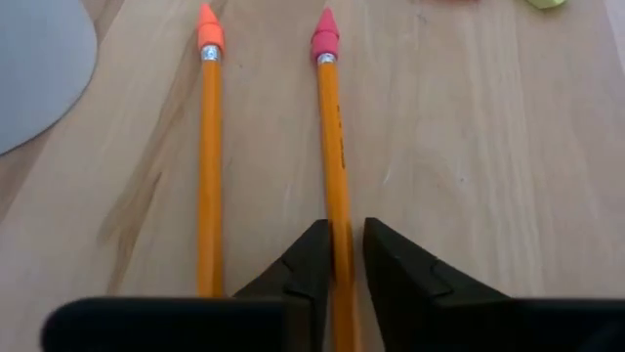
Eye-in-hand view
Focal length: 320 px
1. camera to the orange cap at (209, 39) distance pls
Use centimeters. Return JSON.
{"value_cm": 8.9}
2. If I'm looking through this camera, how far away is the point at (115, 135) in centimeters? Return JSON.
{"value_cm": 8.3}
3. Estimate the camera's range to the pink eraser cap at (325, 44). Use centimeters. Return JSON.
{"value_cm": 8.8}
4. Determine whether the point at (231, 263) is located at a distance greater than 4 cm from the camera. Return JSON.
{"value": true}
